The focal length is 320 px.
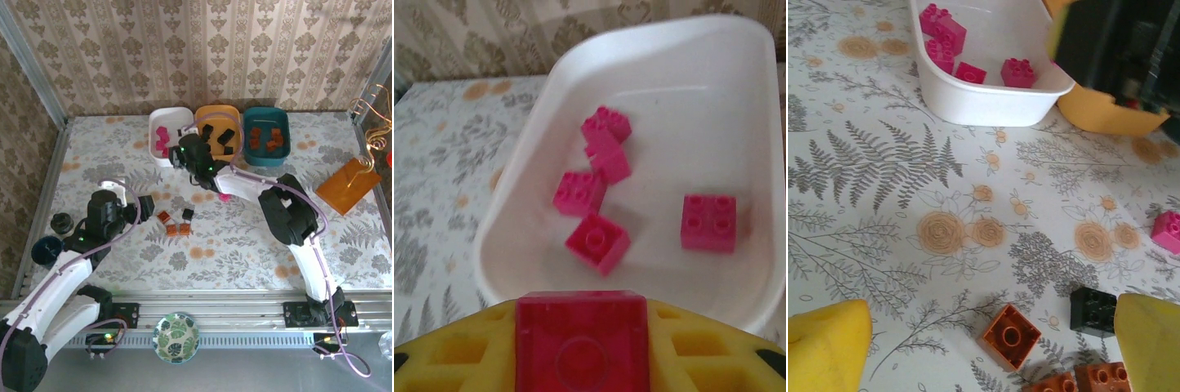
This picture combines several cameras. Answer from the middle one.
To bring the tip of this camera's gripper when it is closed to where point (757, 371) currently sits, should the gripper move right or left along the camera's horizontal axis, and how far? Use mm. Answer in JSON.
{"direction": "right", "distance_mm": 32}

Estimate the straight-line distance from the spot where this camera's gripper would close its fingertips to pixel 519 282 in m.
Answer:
0.127

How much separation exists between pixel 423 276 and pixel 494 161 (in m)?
0.129

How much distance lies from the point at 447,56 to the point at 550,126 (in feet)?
0.925

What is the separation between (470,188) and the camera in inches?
12.37

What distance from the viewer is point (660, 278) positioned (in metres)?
0.208

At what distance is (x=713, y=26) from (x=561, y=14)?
164 millimetres

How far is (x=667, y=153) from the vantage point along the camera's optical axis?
0.860 ft

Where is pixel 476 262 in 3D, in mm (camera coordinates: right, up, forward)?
(-65, -38, 180)

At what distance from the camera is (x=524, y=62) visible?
0.404 meters

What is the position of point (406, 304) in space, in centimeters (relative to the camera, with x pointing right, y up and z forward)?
(-15.4, -9.1, 25.8)

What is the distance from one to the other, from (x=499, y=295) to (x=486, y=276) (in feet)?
0.048

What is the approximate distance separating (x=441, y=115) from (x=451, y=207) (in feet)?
0.543

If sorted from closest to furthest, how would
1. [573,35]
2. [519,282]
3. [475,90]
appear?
[519,282] → [573,35] → [475,90]

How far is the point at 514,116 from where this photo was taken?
0.360 m

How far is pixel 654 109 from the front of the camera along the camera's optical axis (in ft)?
0.965

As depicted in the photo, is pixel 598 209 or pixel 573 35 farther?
pixel 573 35

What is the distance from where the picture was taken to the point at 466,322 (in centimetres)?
7.5

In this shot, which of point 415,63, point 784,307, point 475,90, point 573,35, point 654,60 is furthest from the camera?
point 415,63

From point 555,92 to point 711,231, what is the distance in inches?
6.47

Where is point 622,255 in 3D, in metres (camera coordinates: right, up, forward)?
(0.022, -0.042, 0.222)

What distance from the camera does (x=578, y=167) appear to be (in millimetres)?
280

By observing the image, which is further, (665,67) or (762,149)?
(665,67)

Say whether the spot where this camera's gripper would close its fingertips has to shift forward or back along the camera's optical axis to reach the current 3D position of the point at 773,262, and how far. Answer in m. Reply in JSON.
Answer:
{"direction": "forward", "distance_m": 0.043}

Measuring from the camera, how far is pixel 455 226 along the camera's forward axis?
0.956 feet

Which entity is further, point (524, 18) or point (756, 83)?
point (524, 18)

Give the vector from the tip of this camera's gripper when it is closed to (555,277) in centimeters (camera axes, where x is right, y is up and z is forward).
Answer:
(-2.2, -2.4, 13.7)
